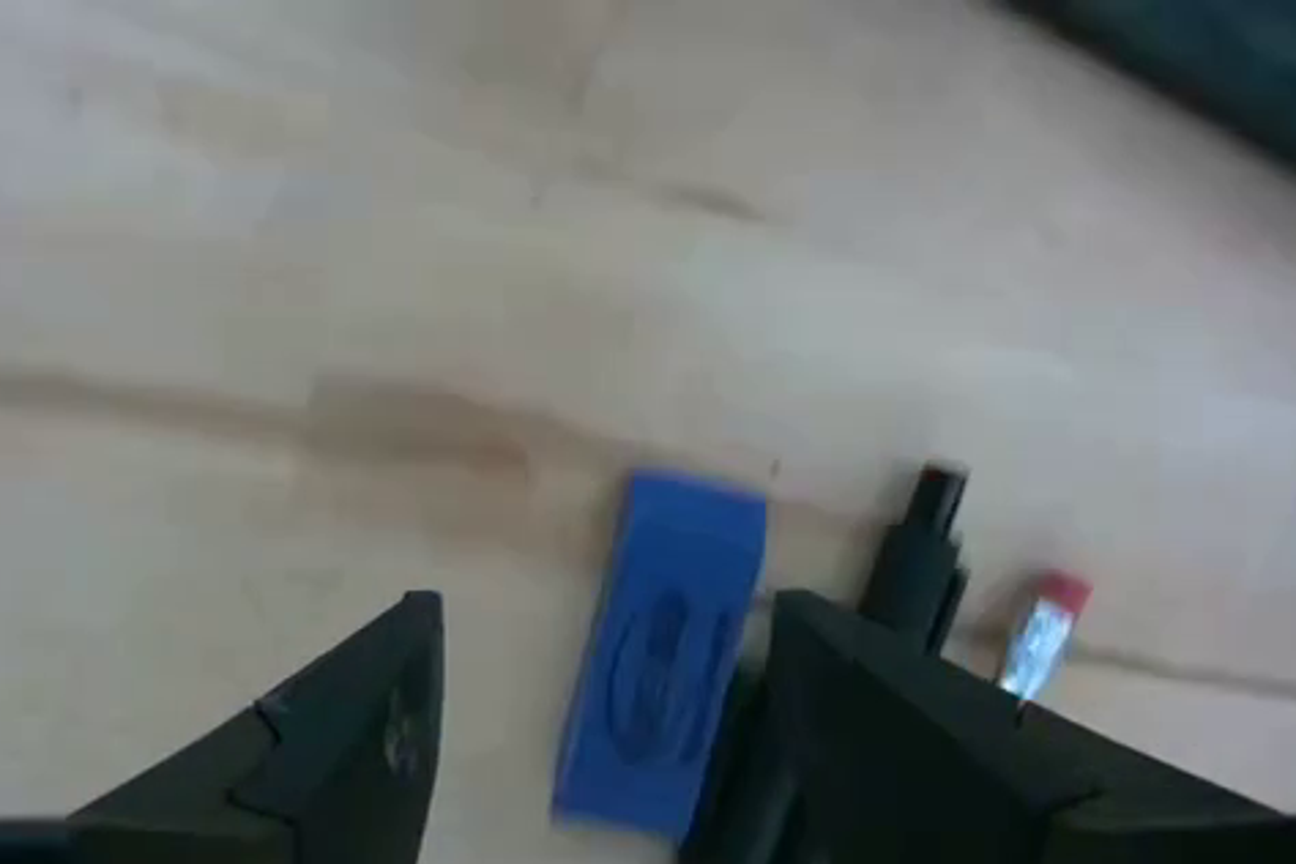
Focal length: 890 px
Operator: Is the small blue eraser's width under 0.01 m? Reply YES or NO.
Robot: NO
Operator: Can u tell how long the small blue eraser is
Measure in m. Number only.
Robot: 0.053
